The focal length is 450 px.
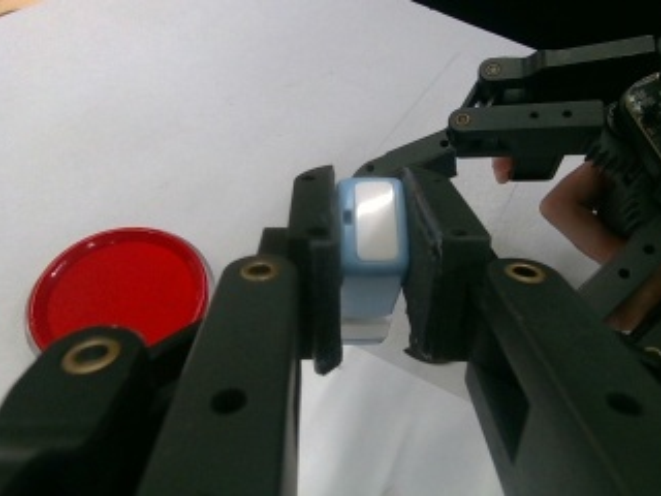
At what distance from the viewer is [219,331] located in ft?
0.213

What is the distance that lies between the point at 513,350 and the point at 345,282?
0.044 m

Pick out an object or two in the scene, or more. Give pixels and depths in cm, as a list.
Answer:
- red round dish [118,284]: 20.6 cm

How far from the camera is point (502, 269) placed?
0.080 meters

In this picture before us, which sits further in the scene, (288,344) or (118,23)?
(118,23)

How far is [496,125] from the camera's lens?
0.151 meters

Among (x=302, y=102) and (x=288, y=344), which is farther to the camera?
(x=302, y=102)

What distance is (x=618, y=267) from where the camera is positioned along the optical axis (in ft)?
0.429

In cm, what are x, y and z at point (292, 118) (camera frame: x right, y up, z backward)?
(-2.7, 8.9, -31.1)

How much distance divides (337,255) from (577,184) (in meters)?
0.151

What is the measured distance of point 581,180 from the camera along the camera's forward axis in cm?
19.2

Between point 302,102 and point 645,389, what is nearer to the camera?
point 645,389

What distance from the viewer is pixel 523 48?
41.7cm

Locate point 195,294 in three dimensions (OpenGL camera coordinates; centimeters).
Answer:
(-6.2, -2.1, -20.8)

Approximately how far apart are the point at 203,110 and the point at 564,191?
22.7 cm

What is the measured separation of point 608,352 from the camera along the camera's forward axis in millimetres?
60

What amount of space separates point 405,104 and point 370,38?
3.71 inches

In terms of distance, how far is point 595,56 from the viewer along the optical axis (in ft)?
0.476
